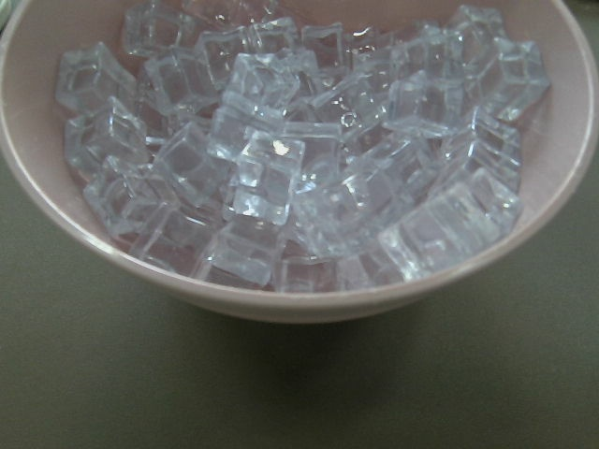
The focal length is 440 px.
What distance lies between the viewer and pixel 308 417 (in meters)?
0.177

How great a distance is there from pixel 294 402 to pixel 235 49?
0.515 feet

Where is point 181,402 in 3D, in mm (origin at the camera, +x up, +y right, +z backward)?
(-72, -49, -179)

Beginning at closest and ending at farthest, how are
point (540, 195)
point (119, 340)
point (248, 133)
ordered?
point (540, 195) < point (248, 133) < point (119, 340)

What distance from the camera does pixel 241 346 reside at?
191 millimetres

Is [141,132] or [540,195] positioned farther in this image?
[141,132]

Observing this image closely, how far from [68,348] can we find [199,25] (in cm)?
15.6

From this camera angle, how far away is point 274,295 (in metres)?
0.101

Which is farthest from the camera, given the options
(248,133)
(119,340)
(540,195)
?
(119,340)

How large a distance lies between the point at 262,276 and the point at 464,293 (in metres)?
0.106

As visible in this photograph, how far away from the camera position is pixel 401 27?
21.4 cm

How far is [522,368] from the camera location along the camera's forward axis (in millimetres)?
190

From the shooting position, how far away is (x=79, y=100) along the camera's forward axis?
0.163 m

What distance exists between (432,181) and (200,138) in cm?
9.2

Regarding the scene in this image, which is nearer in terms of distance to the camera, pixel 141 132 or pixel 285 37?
pixel 141 132

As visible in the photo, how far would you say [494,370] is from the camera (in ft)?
0.620

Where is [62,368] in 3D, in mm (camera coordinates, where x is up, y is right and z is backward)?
(-60, -101, -184)

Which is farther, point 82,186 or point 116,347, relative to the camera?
point 116,347

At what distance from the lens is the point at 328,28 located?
21.1 cm

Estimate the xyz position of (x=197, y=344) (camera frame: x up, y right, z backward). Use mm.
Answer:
(-51, -45, -190)

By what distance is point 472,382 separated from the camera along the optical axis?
7.34 inches

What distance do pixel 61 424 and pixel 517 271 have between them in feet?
0.700

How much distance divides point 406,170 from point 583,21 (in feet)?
0.802
